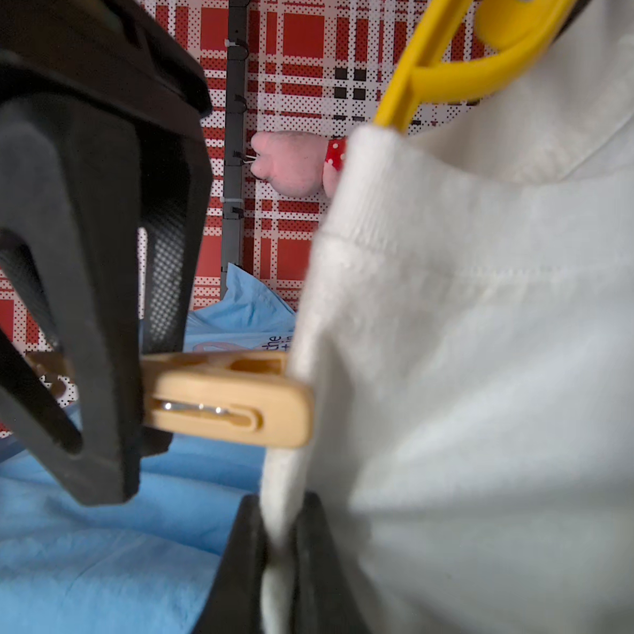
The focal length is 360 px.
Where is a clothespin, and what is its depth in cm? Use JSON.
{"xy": [230, 400], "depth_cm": 7.5}
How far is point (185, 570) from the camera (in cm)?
16.5
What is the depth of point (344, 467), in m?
0.087
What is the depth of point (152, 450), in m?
0.089
